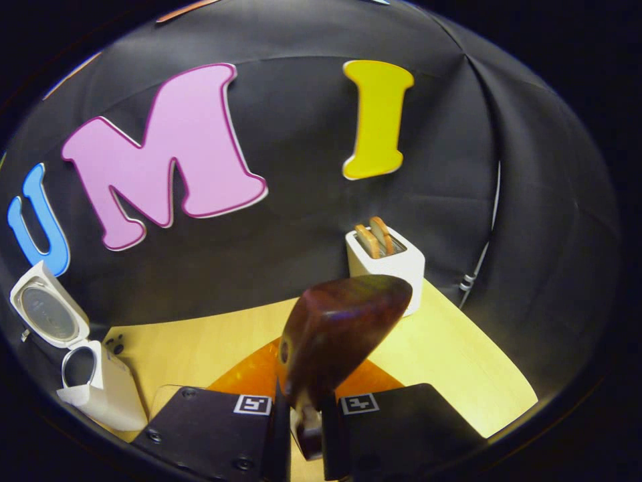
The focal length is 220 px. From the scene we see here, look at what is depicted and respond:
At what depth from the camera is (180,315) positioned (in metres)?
0.499

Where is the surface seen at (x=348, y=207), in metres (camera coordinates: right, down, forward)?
(0.064, -0.087, 0.494)

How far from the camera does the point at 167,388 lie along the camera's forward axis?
0.702ft

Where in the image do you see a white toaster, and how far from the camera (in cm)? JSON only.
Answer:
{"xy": [386, 268], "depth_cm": 39.0}

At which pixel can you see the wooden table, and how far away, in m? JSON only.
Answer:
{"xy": [456, 361], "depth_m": 0.292}

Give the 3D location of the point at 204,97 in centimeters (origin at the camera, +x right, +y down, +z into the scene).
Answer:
(-16.4, -24.8, 21.6)

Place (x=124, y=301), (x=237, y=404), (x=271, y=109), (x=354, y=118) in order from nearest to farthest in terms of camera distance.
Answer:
(x=237, y=404) < (x=271, y=109) < (x=354, y=118) < (x=124, y=301)

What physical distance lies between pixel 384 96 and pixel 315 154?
21.0cm

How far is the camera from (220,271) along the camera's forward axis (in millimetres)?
455

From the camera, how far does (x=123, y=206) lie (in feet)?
0.825

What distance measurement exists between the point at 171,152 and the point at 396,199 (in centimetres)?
51.3

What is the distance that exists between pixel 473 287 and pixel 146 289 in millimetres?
990

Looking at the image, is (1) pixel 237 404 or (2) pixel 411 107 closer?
(1) pixel 237 404

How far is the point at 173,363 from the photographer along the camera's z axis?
369 millimetres

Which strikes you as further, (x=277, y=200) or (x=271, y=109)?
(x=277, y=200)

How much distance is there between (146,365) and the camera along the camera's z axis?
13.55 inches

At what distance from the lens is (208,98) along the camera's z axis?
0.221 m

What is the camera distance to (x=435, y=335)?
14.60 inches

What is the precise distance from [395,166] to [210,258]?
0.488 metres
